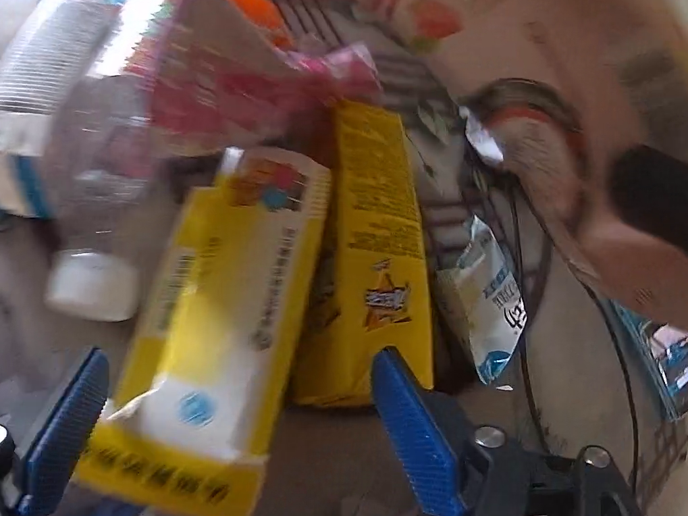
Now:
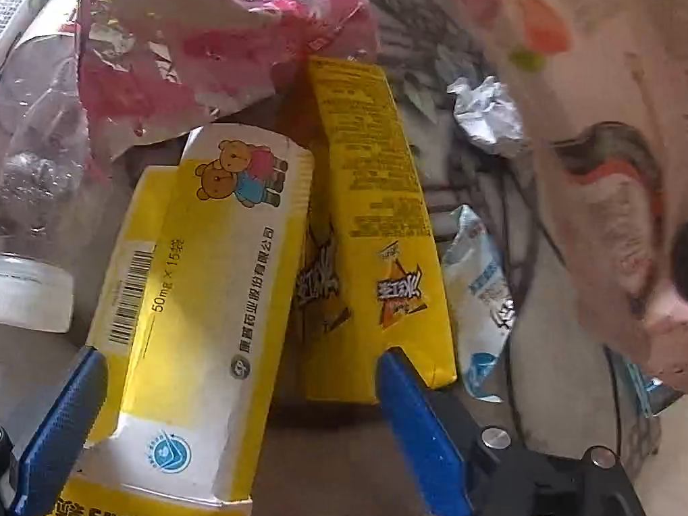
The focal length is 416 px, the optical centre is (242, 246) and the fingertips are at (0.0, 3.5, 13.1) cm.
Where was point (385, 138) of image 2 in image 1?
[388, 170]
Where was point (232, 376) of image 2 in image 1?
[254, 347]
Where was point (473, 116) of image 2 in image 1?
[479, 136]
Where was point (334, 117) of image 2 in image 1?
[347, 148]
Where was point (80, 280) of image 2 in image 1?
[139, 276]
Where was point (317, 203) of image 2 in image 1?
[330, 213]
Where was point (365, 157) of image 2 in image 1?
[370, 184]
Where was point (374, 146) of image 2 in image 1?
[378, 176]
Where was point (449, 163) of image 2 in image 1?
[461, 180]
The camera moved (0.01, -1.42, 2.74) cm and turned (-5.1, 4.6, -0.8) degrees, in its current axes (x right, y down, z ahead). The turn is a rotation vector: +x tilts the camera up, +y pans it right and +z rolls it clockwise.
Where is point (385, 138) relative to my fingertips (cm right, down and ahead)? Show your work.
Same point in image 1: (388, 170)
Lens distortion: too large to triangulate
Depth: about 14.6 cm
Right of the camera: about 5.4 cm
Down from the camera: about -4.1 cm
From the fingertips = (right, down, depth) - fingertips = (5.4, -4.1, 14.6) - (0.0, 3.5, 13.1) = (5.4, -7.6, 1.5) cm
Is that point where the fingertips would close? no
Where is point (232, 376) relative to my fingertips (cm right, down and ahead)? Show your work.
Same point in image 1: (254, 347)
Lens distortion: small
Without the rotation = (254, 347) rotated by (5.1, -4.6, 0.8) degrees = (220, 309)
Disparity in y = 309 - 376 = -67 px
Pixels from centre = 309 - 246 = 63 px
Depth = (focal length * move down - pixels from centre * move ahead) / disparity = (416 * (-1.42) - 63 * 2.74) / (-67) = (-590.72 - 172.62) / (-67) = -763.34 / (-67) = 11.4 cm
Right of the camera = (x - centre x) * depth / focal length = (232 - 242) * 11.4 / 416 = -0.3 cm
Down from the camera = (y - centre y) * depth / focal length = (376 - 246) * 11.4 / 416 = 3.6 cm
From the fingertips = (right, down, depth) - fingertips = (-0.3, 3.6, 11.4) - (0.0, 3.5, 13.1) = (-0.3, 0.1, -1.7) cm
Is that point where the fingertips would close? yes
